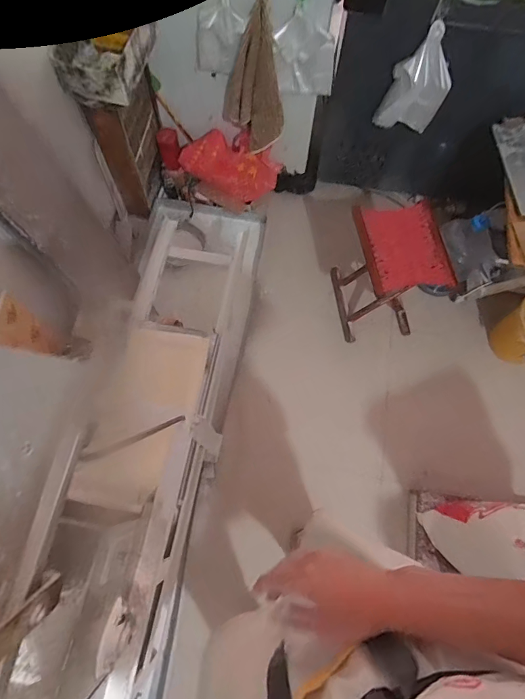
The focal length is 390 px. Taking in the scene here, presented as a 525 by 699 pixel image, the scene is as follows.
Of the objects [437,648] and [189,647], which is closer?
[437,648]

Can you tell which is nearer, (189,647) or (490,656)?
(490,656)

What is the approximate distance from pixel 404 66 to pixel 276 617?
5.070 ft

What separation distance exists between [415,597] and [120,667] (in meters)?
0.57

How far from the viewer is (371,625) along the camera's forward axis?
41.0cm

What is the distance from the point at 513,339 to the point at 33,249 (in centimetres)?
177.6

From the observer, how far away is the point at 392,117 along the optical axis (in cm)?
145.3

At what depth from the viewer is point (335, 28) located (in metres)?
1.25

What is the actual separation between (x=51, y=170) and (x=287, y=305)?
96.1cm

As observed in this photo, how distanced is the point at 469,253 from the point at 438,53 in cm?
75.3

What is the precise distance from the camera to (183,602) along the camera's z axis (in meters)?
1.33

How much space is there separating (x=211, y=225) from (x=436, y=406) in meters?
1.29

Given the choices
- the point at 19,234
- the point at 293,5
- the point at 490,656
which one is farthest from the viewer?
the point at 293,5

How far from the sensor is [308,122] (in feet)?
5.31

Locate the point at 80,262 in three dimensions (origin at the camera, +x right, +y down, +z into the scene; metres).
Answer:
(-0.612, -0.292, 1.322)

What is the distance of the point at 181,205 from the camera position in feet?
6.01

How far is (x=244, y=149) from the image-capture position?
1689mm

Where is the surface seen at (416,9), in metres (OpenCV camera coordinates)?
(0.440, -0.973, 1.125)

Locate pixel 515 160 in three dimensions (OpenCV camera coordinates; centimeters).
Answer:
(84.3, -62.9, 130.9)

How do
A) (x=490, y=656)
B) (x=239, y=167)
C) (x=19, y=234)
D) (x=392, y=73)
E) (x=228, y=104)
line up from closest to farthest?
(x=490, y=656)
(x=19, y=234)
(x=392, y=73)
(x=228, y=104)
(x=239, y=167)

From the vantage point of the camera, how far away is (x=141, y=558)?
719 millimetres

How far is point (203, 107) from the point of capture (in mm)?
1586

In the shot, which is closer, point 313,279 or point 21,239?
point 21,239
